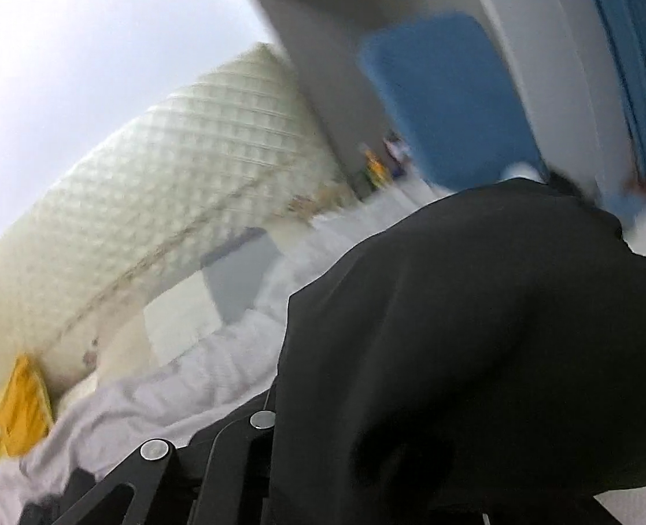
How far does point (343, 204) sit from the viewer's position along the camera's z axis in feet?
3.523

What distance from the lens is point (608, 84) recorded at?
77.9cm

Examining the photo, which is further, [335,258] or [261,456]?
[335,258]

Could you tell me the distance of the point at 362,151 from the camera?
108.1cm

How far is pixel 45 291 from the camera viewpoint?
33.57 inches

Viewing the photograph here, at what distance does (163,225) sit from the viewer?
3.012 feet

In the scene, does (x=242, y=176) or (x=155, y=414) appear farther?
(x=242, y=176)

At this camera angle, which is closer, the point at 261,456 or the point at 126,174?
the point at 261,456

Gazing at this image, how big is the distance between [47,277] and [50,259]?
5.9cm

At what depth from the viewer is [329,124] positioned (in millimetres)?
1023

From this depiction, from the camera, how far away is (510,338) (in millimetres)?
61

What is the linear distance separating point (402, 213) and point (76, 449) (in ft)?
2.550

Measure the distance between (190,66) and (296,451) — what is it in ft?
3.644

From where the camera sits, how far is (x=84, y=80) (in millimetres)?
792

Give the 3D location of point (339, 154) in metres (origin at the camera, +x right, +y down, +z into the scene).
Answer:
(0.049, -0.335, 1.057)

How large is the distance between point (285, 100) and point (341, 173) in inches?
11.15

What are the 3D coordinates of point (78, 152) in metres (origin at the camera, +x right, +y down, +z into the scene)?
(-0.742, -0.329, 0.849)
